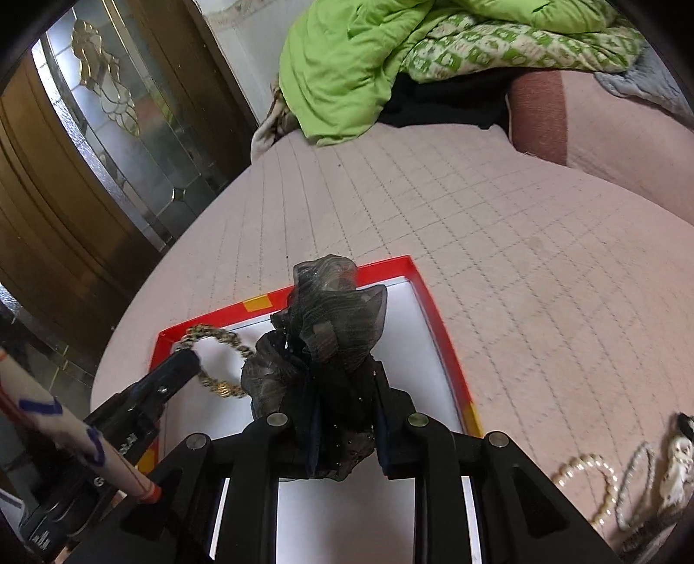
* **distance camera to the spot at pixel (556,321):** 16 centimeters
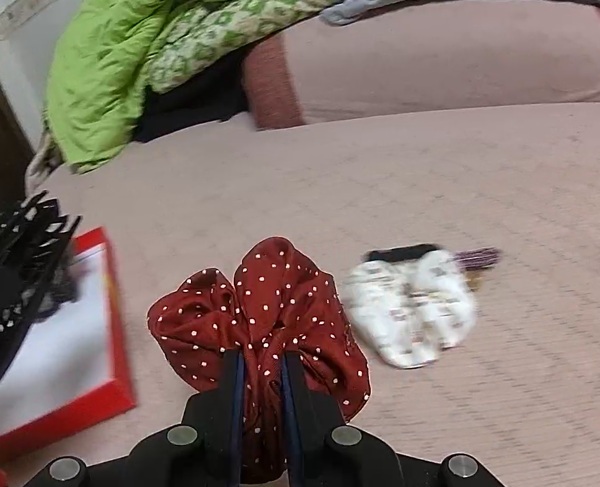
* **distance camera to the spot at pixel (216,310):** 14 centimeters
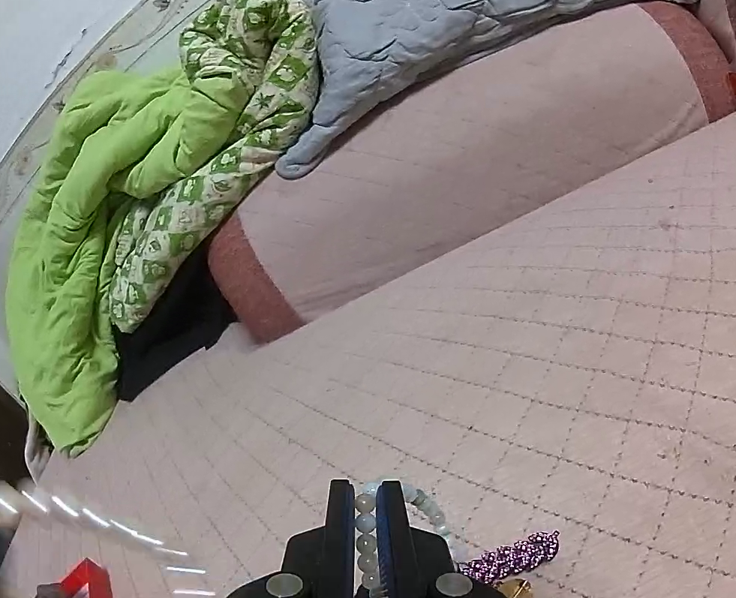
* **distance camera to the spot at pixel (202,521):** 35 centimeters
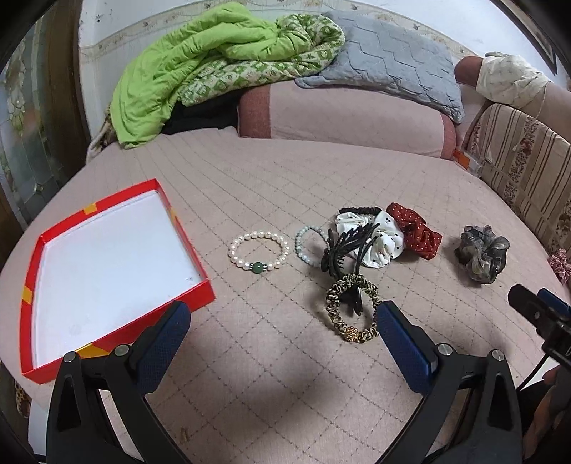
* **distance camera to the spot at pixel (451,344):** 16 centimeters
